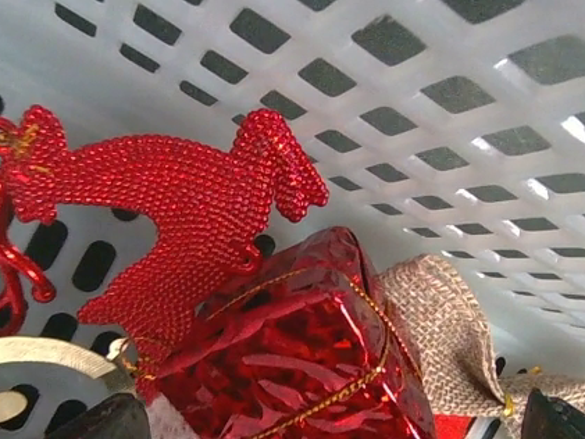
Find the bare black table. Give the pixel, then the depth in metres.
No bare black table in view
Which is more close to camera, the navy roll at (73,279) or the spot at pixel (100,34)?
Not in view
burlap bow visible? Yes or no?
Yes
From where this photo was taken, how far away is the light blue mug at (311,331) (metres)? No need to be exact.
No light blue mug in view
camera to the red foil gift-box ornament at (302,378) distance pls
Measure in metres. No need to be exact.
0.08
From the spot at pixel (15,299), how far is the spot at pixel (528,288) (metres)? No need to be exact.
0.10
